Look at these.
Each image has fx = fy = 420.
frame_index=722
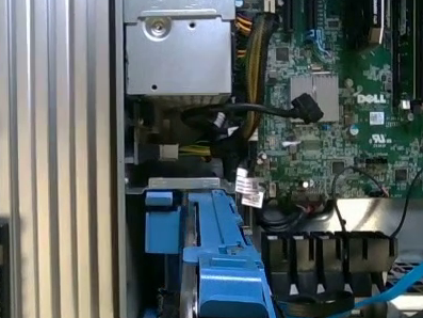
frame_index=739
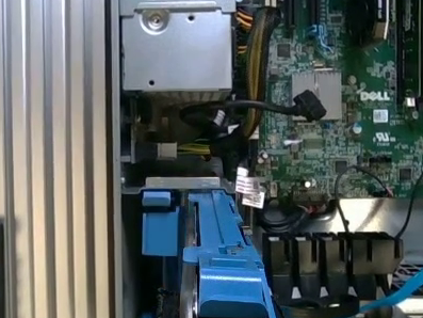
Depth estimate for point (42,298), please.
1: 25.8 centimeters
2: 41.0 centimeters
2: 41.0 centimeters
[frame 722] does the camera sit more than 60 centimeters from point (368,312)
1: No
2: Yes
1: No
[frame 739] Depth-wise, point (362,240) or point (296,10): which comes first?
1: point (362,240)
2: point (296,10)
1: point (362,240)
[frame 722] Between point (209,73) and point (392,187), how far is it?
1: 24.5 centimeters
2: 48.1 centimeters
1: 24.5 centimeters
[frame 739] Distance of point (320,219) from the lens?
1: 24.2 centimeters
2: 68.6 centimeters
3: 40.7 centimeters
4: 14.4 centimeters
3: 40.7 centimeters
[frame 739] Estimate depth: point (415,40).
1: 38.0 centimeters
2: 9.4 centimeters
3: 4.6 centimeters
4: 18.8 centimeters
1: 38.0 centimeters
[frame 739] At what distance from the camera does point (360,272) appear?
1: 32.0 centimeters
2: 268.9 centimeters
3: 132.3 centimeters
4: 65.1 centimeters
1: 32.0 centimeters
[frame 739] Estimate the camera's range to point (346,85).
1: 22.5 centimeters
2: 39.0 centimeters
2: 39.0 centimeters
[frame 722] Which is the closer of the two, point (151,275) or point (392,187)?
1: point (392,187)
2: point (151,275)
2: point (151,275)
